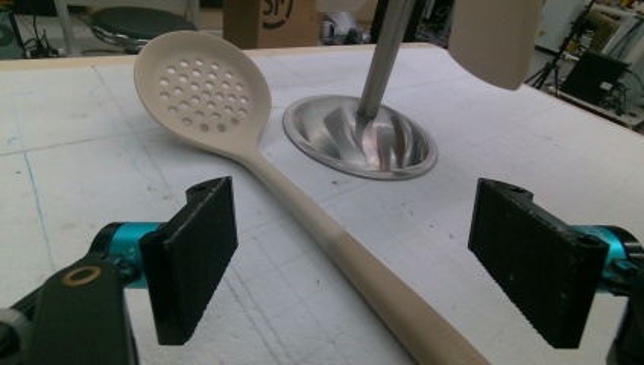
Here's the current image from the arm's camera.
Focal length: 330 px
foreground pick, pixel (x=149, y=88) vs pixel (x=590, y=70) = pixel (x=149, y=88)
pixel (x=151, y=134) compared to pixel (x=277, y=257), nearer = pixel (x=277, y=257)
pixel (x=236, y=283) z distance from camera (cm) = 16.8
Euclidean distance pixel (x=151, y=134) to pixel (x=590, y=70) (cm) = 298.8
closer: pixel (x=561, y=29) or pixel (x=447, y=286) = pixel (x=447, y=286)
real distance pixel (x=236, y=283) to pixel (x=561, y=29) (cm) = 434.1
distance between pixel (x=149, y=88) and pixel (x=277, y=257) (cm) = 15.8
